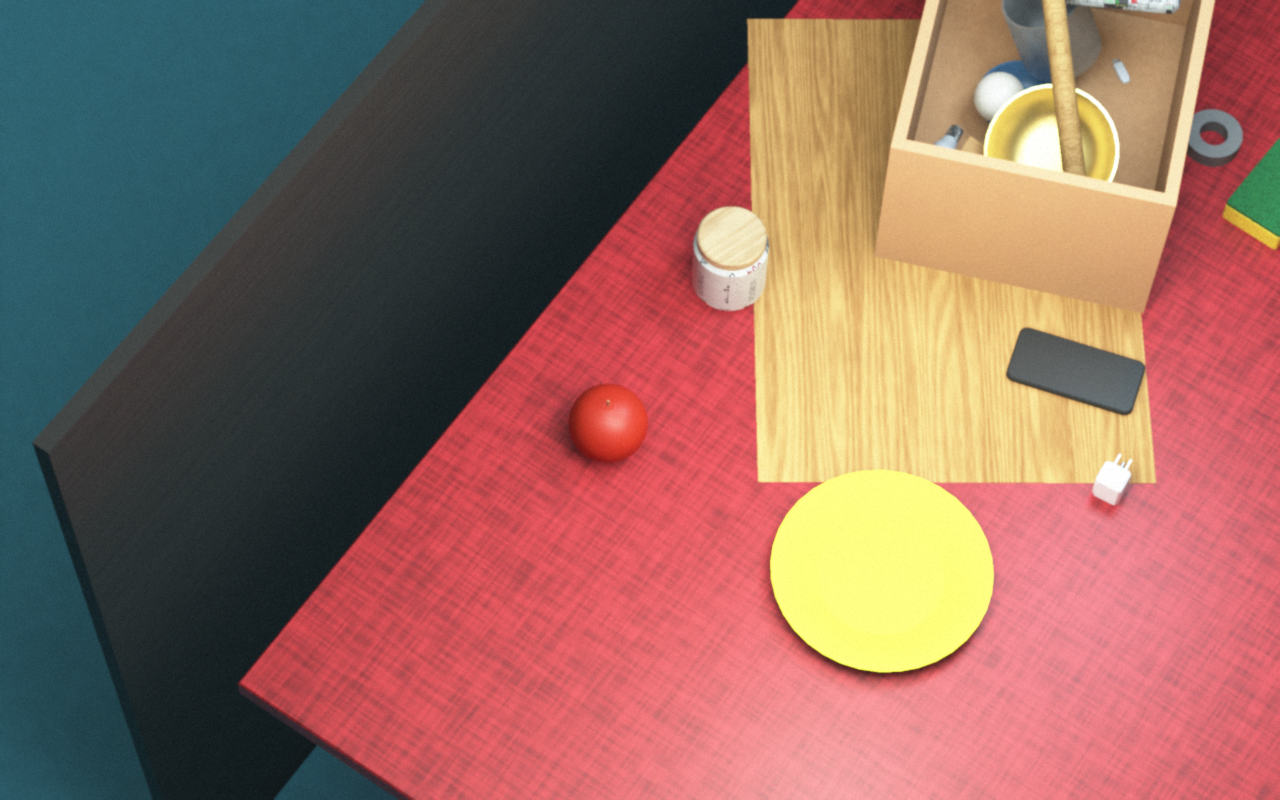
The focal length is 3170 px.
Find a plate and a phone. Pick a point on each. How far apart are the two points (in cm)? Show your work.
Plate: at (881, 571), depth: about 330.1 cm
Phone: at (1075, 371), depth: about 341.2 cm
Offset across the image: about 30.2 cm
Depth offset = 341.2 - 330.1 = 11.1 cm
Total distance = sqrt(offset across the image^2 + depth offset^2) = sqrt(30.2^2 + 11.1^2) = 32.2 cm
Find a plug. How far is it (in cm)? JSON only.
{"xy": [1121, 71], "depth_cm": 359.5}
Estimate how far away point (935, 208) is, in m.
3.374
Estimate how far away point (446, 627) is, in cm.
326.8
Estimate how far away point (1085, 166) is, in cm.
345.5
